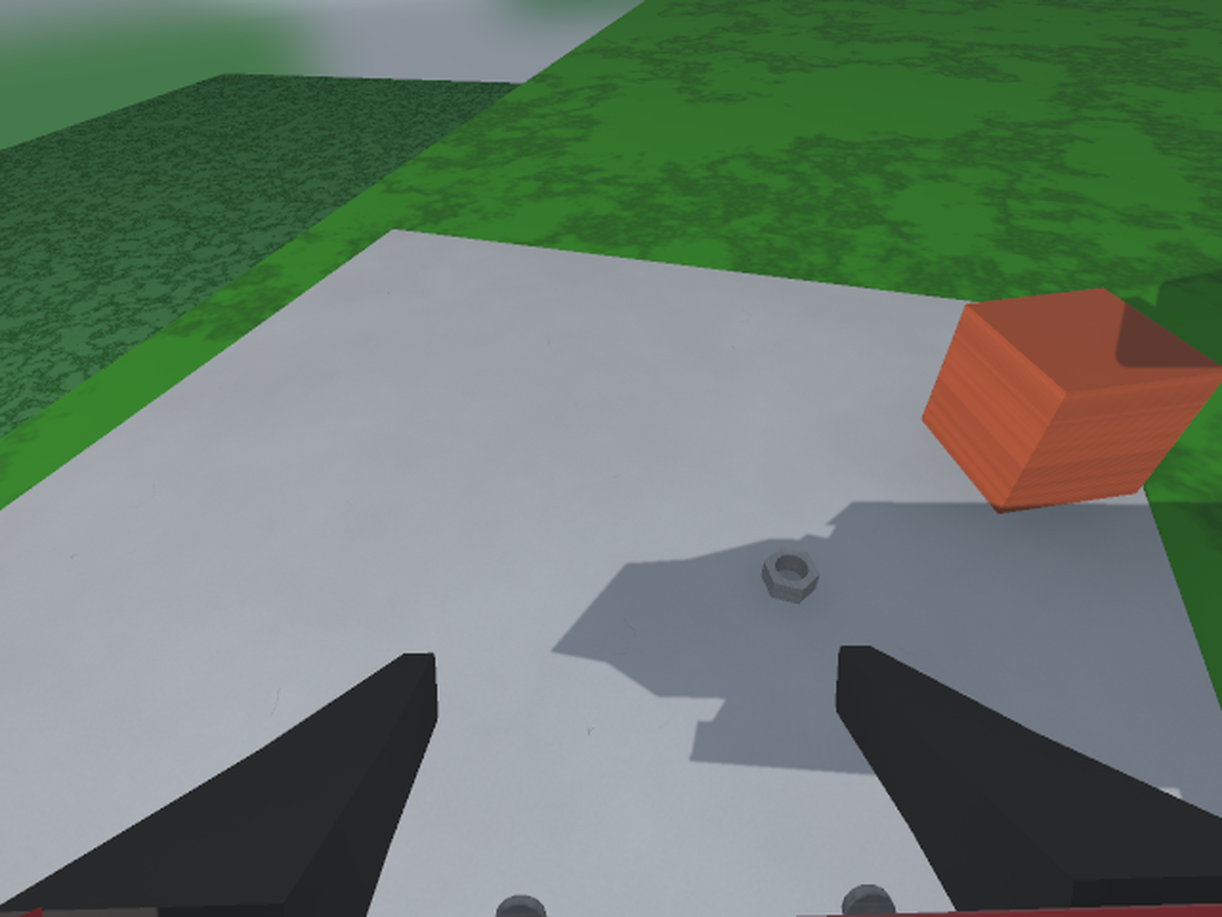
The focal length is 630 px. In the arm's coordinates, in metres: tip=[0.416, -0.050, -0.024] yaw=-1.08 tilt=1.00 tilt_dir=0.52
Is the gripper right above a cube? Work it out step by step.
Cube: at (1064, 398)
Where the gripper would land, going straight down: (639, 724)
Gap right in the image ≈ 0.111 m
Gap up in the image ≈ 0.060 m
Image right, in the arm's axes = (cos(yaw), sin(yaw)) = (cos(-1.08), sin(-1.08)) = (0.471, -0.882)
Image up, in the arm's axes = (-sin(yaw), cos(yaw)) = (0.882, 0.471)
Move = gap right * image right + gap up * image up = 0.111 * (0.471, -0.882) + 0.060 * (0.882, 0.471) = (0.105, -0.070) m
Target = tip + move = (0.416, -0.050) + (0.105, -0.070) = (0.521, -0.120) m
Distance to move = sqrt(0.105^2 + (-0.070)^2) = 0.126 m
Lined up (within 0.02 m)? 0.126 >= 0.02, so no
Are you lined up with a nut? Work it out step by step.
Nut: at (791, 564)
Where the gripper would land, going straight down: (639, 724)
Gap right in the image ≈ 0.045 m
Gap up in the image ≈ 0.043 m
Image right, in the arm's axes = (cos(yaw), sin(yaw)) = (cos(-1.08), sin(-1.08)) = (0.471, -0.882)
Image up, in the arm's axes = (-sin(yaw), cos(yaw)) = (0.882, 0.471)
Move = gap right * image right + gap up * image up = 0.045 * (0.471, -0.882) + 0.043 * (0.882, 0.471) = (0.059, -0.019) m
Target = tip + move = (0.416, -0.050) + (0.059, -0.019) = (0.475, -0.069) m
Distance to move = sqrt(0.059^2 + (-0.019)^2) = 0.062 m
Lined up (within 0.02 m)? 0.062 >= 0.02, so no
